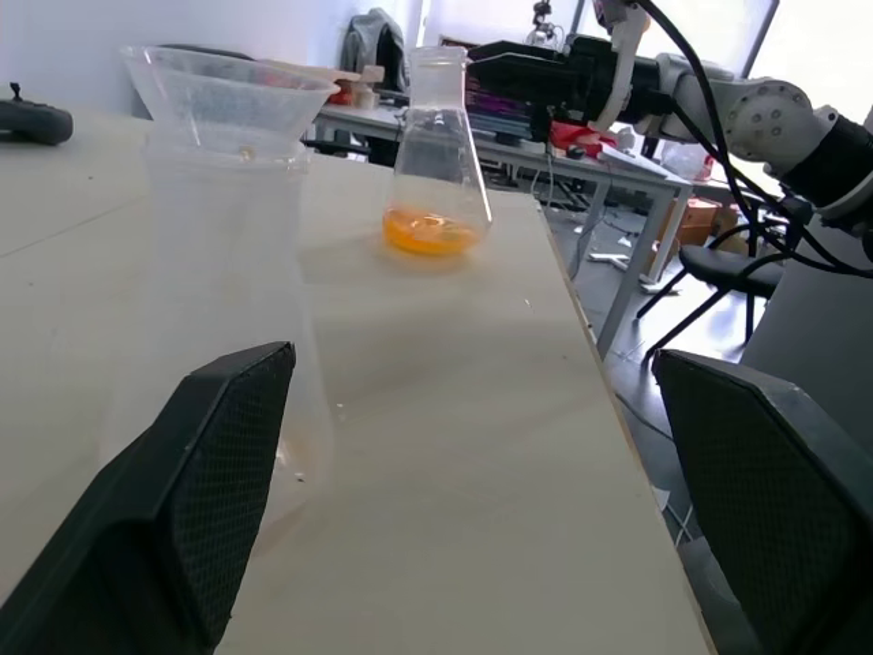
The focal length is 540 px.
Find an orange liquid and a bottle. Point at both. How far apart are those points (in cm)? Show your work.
Orange liquid: at (413, 231), depth ≈ 45.9 cm
Bottle: at (438, 212), depth ≈ 45.1 cm
Difference across the image ≈ 2.5 cm
Depth difference = 45.9 − 45.1 = 0.8 cm
Total distance = √(difference across the image² + depth difference²) = √(2.5² + 0.8²) = 2.6 cm
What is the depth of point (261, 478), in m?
0.085
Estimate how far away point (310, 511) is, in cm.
19.8
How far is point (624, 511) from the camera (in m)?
0.235
